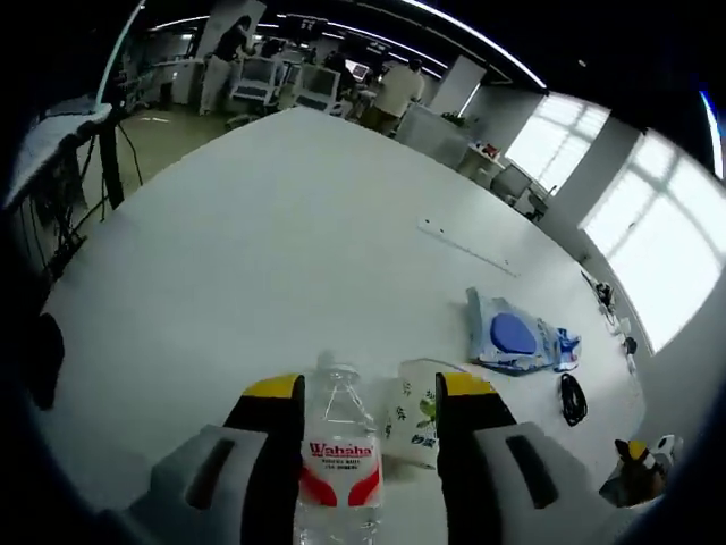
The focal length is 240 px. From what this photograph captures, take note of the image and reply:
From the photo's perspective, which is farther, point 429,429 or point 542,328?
point 542,328

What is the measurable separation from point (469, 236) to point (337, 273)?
35.4cm

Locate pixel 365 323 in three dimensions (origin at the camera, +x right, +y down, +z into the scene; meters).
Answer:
(-0.005, 0.055, 0.245)

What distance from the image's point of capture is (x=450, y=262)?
0.392 m

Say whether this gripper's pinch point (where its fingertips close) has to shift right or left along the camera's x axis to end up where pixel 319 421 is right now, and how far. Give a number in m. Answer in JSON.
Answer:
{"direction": "left", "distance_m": 0.028}

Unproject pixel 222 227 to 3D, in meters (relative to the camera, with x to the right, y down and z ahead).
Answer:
(-0.178, -0.051, 0.246)

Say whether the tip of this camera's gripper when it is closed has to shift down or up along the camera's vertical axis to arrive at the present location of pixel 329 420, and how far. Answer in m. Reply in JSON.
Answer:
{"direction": "down", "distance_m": 0.039}

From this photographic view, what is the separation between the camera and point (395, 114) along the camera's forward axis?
7.116 ft

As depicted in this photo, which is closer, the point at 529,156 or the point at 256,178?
the point at 256,178

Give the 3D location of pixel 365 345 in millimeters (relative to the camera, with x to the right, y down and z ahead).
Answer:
(-5, 74, 227)

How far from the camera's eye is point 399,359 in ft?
0.757

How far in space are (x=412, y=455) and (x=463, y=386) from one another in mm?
84

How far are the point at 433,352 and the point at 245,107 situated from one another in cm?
344.9

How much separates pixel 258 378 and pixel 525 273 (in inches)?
24.36

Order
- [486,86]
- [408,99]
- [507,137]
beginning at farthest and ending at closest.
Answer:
[486,86]
[507,137]
[408,99]

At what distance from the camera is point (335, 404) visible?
131 mm

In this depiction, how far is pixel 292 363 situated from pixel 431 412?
4.71 inches

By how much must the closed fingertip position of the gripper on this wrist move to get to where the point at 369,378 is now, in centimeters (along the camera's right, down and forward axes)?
(0.1, 4.9, 8.0)

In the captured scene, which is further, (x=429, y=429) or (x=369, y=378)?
(x=369, y=378)

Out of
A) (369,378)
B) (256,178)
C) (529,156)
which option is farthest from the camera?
(529,156)

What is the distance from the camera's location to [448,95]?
4.201 m

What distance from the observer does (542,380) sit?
289 mm

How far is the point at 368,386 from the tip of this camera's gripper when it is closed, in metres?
0.092

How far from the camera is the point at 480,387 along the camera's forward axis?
8.5 cm

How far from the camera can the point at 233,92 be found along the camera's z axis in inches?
69.05

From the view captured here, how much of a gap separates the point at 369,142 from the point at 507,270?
558 millimetres

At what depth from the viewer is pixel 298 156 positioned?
1.450ft
